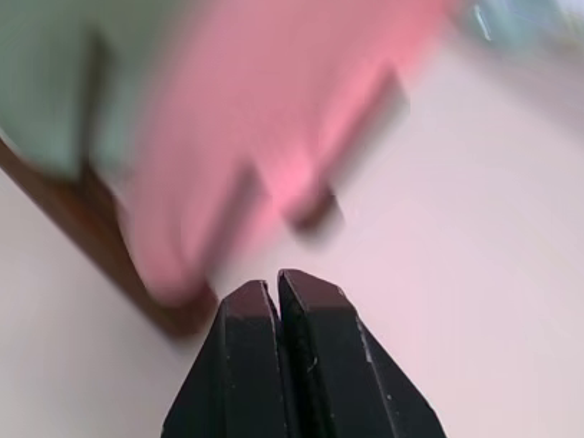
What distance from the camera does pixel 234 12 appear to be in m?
0.103

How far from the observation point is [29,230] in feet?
0.823

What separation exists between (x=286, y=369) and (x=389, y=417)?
1.7 centimetres

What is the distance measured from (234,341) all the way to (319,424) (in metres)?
0.015

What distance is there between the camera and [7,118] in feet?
0.572

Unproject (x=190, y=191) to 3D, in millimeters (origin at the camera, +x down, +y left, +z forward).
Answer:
(-7, 27, 147)

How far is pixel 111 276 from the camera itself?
24.9 centimetres

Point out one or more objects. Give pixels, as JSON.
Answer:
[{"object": "pink plate", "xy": [299, 79]}]

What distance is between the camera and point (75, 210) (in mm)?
246

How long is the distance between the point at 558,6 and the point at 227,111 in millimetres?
619

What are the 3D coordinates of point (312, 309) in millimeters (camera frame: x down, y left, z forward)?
(12, -3, 75)

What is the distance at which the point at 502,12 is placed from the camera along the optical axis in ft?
1.883

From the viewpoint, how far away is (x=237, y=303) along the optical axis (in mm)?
80

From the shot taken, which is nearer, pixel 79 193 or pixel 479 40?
pixel 79 193

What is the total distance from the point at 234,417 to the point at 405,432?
1.9 cm

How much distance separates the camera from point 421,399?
0.221ft
